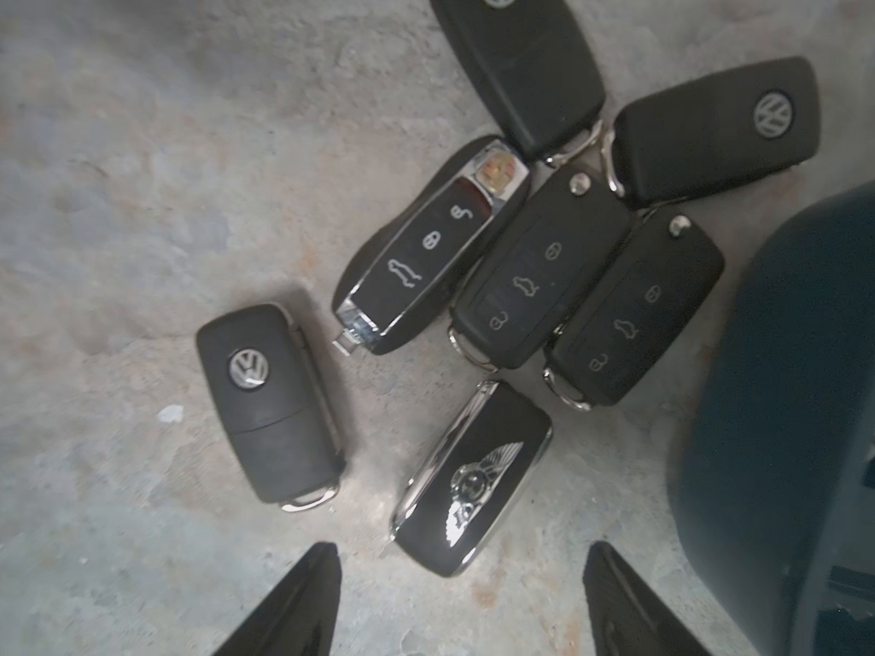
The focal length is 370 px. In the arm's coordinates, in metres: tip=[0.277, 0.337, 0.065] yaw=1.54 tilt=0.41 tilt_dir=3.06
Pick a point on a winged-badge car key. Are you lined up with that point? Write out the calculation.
Winged-badge car key: at (473, 483)
Going straight down, the gripper lands at: (461, 492)
Offset right in the picture ≈ 0.004 m
Offset up in the picture ≈ 0.003 m
Picture right, in the arm's axes = (cos(yaw), sin(yaw)) = (cos(1.54), sin(1.54)) = (0.031, 1.000)
Picture up, in the arm's axes = (-sin(yaw), cos(yaw)) = (-1.000, 0.031)
Move = offset right * picture right + offset up * picture up = 0.004 * (0.031, 1.000) + 0.003 * (-1.000, 0.031) = (-0.003, 0.004) m
Target = tip + move = (0.277, 0.337) + (-0.003, 0.004) = (0.274, 0.341) m
Length of the move = sqrt((-0.003)^2 + 0.004^2) = 0.005 m
Lined up (within 0.02 m)? 0.005 < 0.02, so yes
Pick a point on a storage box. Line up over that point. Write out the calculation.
Storage box: at (803, 398)
Going straight down, the gripper lands at: (461, 492)
Offset right in the picture ≈ 0.082 m
Offset up in the picture ≈ 0.039 m
Picture right, in the arm's axes = (cos(yaw), sin(yaw)) = (cos(1.54), sin(1.54)) = (0.031, 1.000)
Picture up, in the arm's axes = (-sin(yaw), cos(yaw)) = (-1.000, 0.031)
Move = offset right * picture right + offset up * picture up = 0.082 * (0.031, 1.000) + 0.039 * (-1.000, 0.031) = (-0.036, 0.083) m
Target = tip + move = (0.277, 0.337) + (-0.036, 0.083) = (0.241, 0.420) m
Length of the move = sqrt((-0.036)^2 + 0.083^2) = 0.090 m
Lined up before the move (within 0.02 m)? 0.090 >= 0.02, so no
